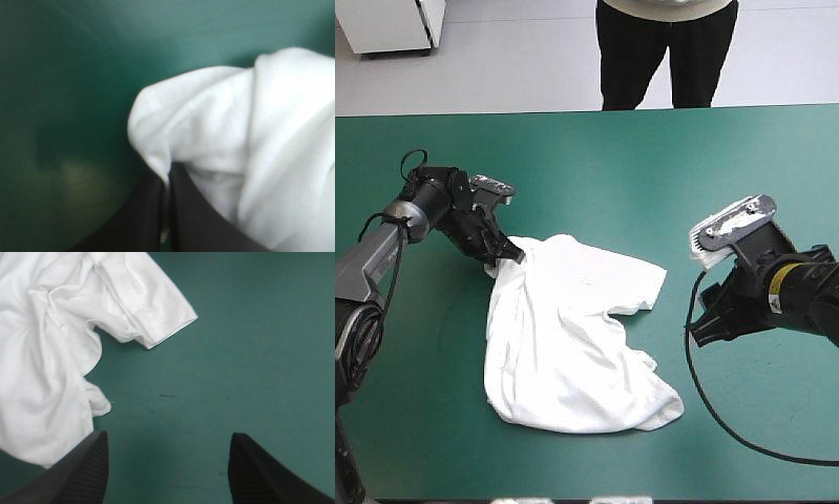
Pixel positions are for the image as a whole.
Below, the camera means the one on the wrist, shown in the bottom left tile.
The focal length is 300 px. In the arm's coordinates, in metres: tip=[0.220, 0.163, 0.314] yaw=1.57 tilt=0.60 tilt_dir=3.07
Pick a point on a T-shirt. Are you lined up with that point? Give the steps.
T-shirt: at (40, 353)
Going straight down, the gripper lands at: (154, 449)
Offset right in the picture ~ -0.126 m
Offset up in the picture ~ 0.099 m
Picture right, in the arm's axes = (cos(yaw), sin(yaw)) = (cos(1.57), sin(1.57)) = (0.001, 1.000)
Picture up, in the arm's axes = (-sin(yaw), cos(yaw)) = (-1.000, 0.001)
Move = offset right * picture right + offset up * picture up = -0.126 * (0.001, 1.000) + 0.099 * (-1.000, 0.001) = (-0.099, -0.126) m
Goal = tip + move = (0.220, 0.163) + (-0.099, -0.126) = (0.121, 0.037) m
Distance to move = sqrt((-0.099)**2 + (-0.126)**2) = 0.160 m
Lined up (within 0.02 m)? 0.160 >= 0.02, so no
